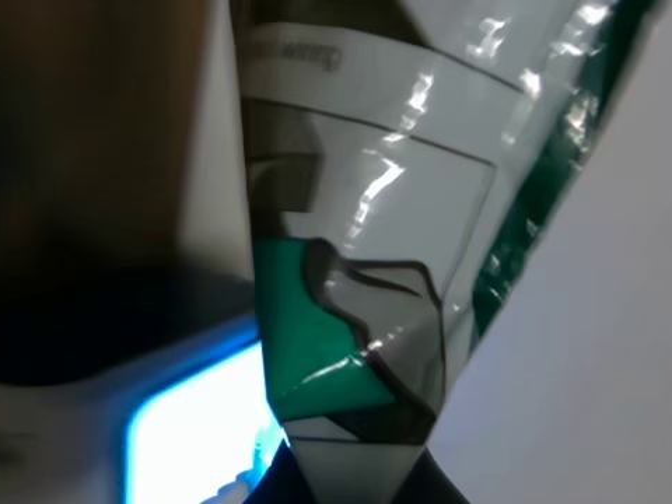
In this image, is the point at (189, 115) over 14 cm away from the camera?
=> yes
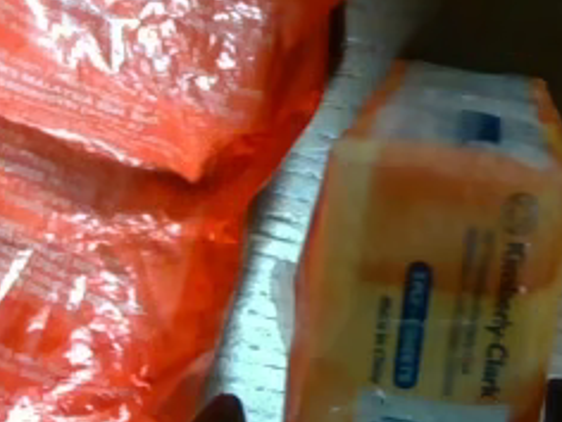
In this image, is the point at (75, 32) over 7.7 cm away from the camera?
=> yes
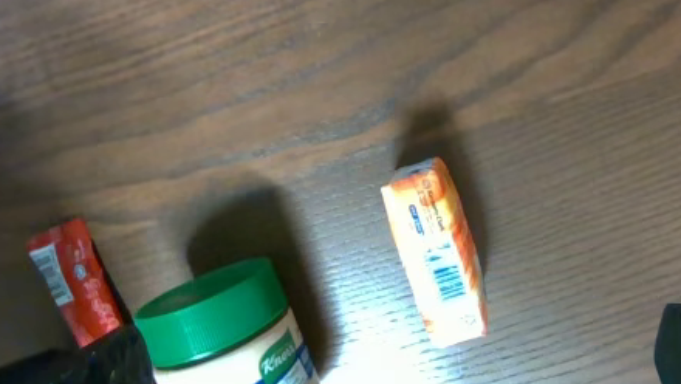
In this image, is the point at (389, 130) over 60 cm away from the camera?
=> no
